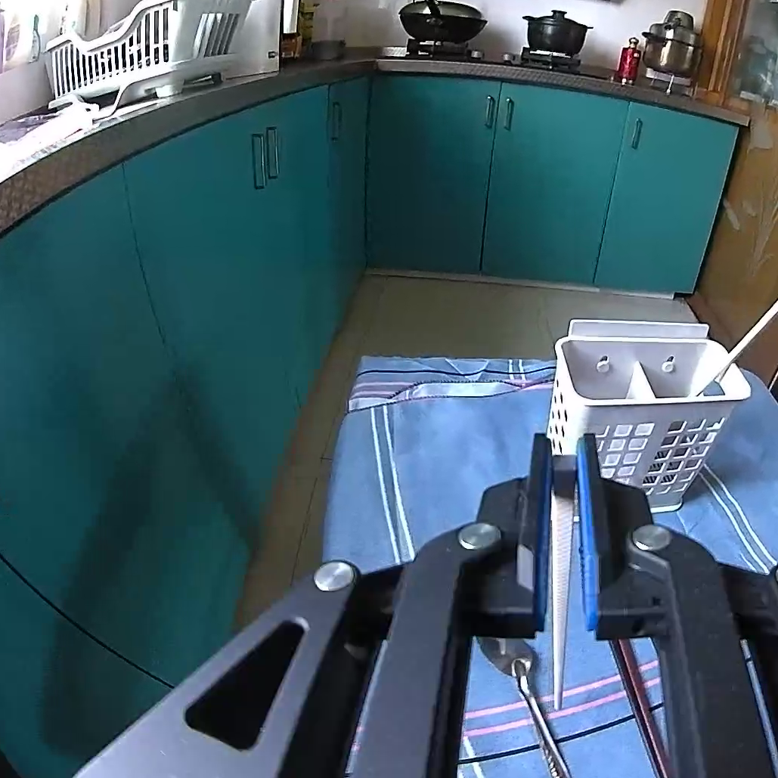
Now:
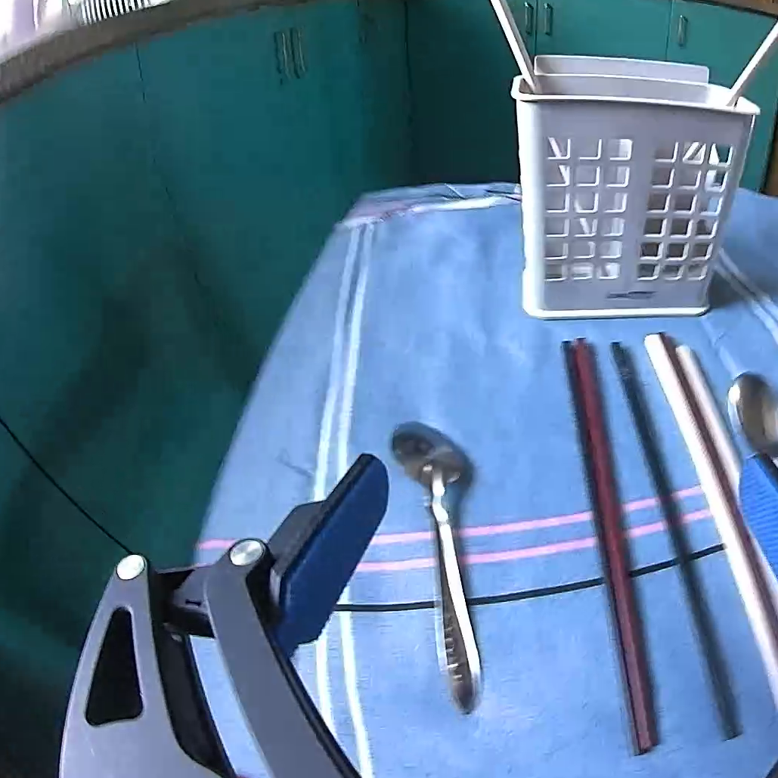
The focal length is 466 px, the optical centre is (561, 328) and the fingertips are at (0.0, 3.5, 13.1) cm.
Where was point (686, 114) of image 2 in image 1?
[696, 405]
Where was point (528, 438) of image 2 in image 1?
[569, 629]
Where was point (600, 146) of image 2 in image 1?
[630, 428]
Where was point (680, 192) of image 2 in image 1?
[679, 447]
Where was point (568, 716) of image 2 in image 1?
out of view
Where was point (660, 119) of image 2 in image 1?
[676, 409]
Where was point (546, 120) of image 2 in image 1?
[593, 415]
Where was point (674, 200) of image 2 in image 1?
[673, 452]
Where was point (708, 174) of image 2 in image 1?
[702, 435]
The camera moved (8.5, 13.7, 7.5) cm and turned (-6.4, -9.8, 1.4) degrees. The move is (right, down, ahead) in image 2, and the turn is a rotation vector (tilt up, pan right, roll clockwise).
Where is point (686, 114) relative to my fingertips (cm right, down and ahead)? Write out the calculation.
In image 1: (696, 405)
Lens distortion: too large to triangulate
Estimated depth ~ 23.2 cm
Right of the camera ~ 6.9 cm
Down from the camera ~ -11.9 cm
Offset = (right, down, depth) - fingertips = (6.9, -11.9, 23.2) - (0.0, 3.5, 13.1) = (6.9, -15.4, 10.1) cm
If I closed now, would that point be between the fingertips? no
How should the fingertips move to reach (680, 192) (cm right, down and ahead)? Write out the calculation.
In image 1: (679, 447)
Lens distortion: too large to triangulate
Estimated depth ~ 26.9 cm
Right of the camera ~ 7.2 cm
Down from the camera ~ -8.3 cm
Offset = (right, down, depth) - fingertips = (7.2, -8.3, 26.9) - (0.0, 3.5, 13.1) = (7.2, -11.8, 13.8) cm
If I closed now, would that point be between the fingertips? no
